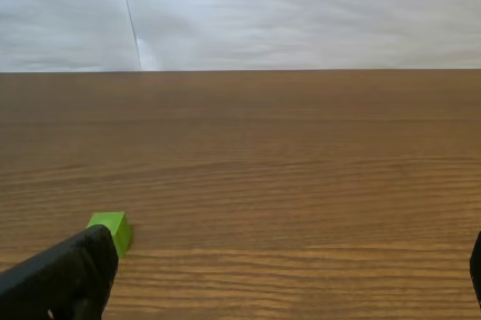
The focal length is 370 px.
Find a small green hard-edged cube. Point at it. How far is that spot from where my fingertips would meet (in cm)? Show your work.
Where the fingertips would meet: pixel (292, 247), depth ≈ 9.9 cm
Small green hard-edged cube: pixel (119, 228), depth ≈ 29.9 cm
Forward = object depth − fingertip depth = 29.9 − 9.9 = 20.0 cm
Right of the fingertips ≈ -14.2 cm
Down from the fingertips ≈ 4.6 cm
Total distance = √(forward² + right² + down²) = √(20.0² + (-14.2)² + 4.6²) = 25.0 cm
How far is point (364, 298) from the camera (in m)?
0.27
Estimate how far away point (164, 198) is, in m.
0.36
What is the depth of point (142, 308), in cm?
26.3
